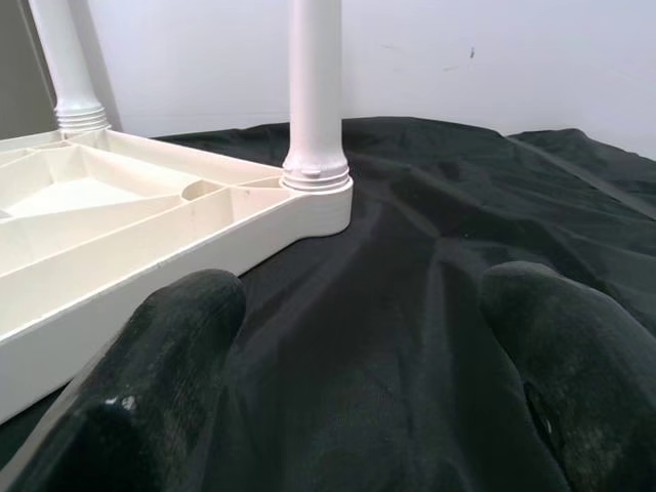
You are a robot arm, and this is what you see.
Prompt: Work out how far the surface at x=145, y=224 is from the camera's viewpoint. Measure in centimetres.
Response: 23.3 cm.

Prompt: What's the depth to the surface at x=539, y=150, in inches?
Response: 17.4 in.

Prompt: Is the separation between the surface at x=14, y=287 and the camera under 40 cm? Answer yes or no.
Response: Yes.

